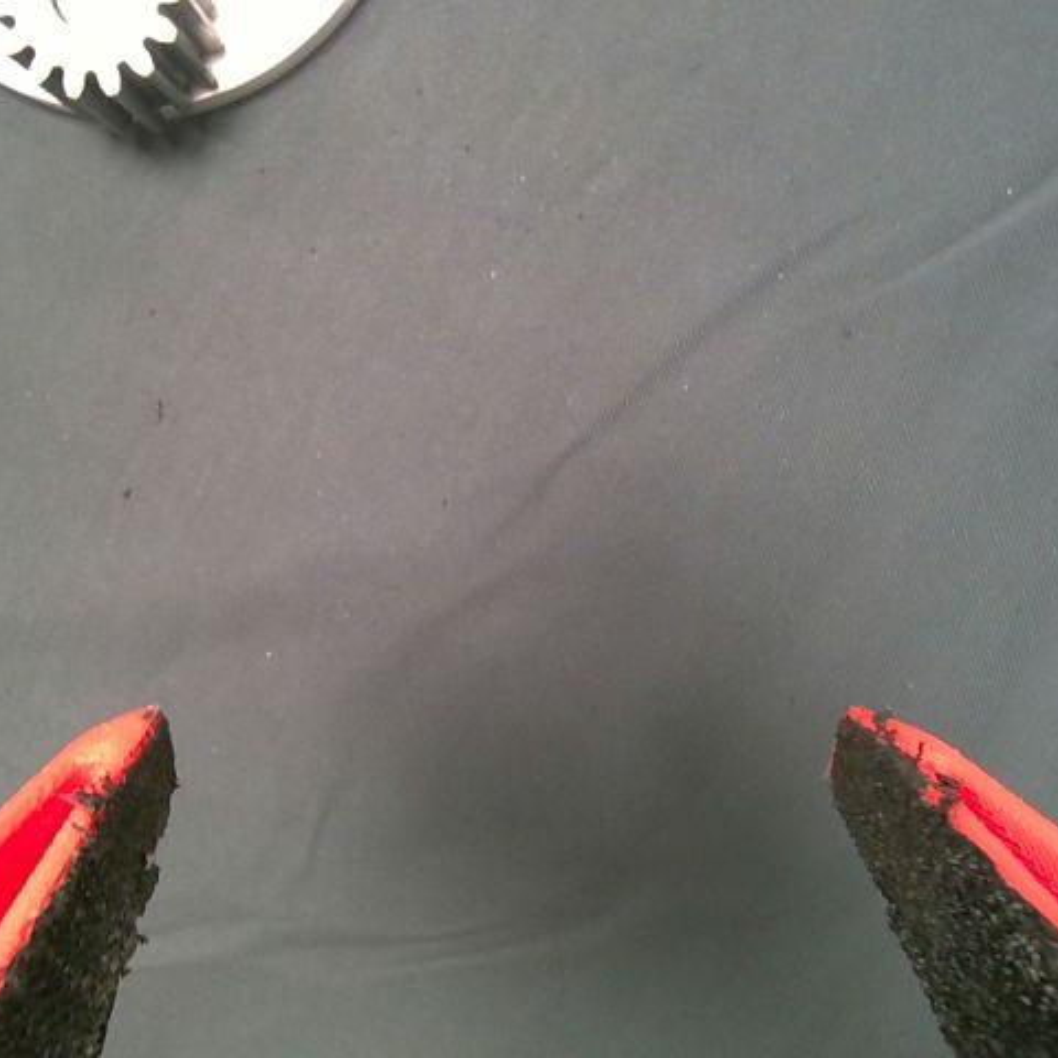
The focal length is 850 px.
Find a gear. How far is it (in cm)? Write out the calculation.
Position in the image: (126, 65)
Opposite edges: (25, 67), (210, 67)
Size in the image = 210 - 25 = 185 px
Physical size: about 3.9 cm
Distance = focal length * physical size / size in the image = 850 * 3.9 / 185 = 17.9 cm
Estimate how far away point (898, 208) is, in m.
0.199
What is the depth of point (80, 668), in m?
0.224
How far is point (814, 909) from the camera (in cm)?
22.0
